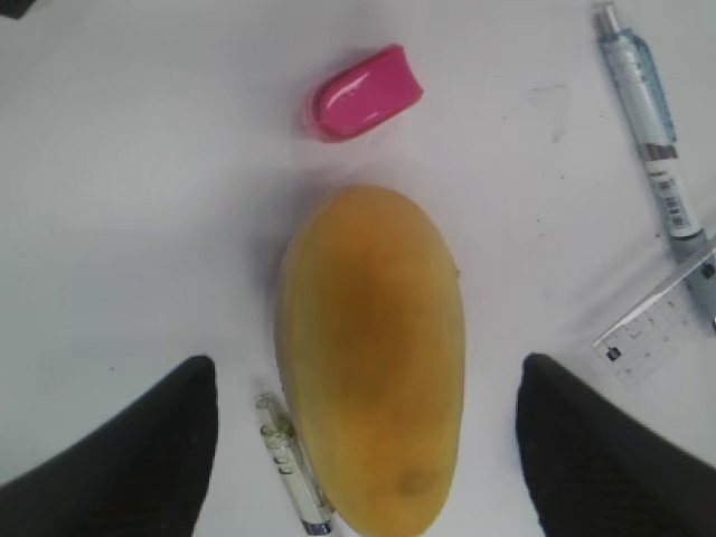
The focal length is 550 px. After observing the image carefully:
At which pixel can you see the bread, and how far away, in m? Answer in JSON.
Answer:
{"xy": [375, 358], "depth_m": 0.153}

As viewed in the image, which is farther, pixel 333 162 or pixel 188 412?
pixel 333 162

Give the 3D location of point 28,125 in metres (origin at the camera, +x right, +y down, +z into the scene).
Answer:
(-0.110, -0.042, 0.186)

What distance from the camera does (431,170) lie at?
0.680ft

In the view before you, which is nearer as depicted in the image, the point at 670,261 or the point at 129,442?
the point at 129,442

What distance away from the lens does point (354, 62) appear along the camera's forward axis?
0.639ft

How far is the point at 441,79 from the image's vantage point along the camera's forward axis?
0.657 feet

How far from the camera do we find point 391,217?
0.155 m

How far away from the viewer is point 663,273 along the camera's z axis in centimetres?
22.9

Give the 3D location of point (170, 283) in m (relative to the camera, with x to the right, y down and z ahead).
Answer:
(-0.069, 0.012, 0.203)

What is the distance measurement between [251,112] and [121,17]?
50 millimetres

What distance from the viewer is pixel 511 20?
199 mm

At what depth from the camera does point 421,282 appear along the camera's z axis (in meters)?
0.156

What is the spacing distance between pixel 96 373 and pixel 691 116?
24.7cm

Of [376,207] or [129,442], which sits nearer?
[129,442]

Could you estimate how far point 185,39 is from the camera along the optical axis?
0.611ft

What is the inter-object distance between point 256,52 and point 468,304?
0.406ft

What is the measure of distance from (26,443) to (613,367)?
23.1 cm
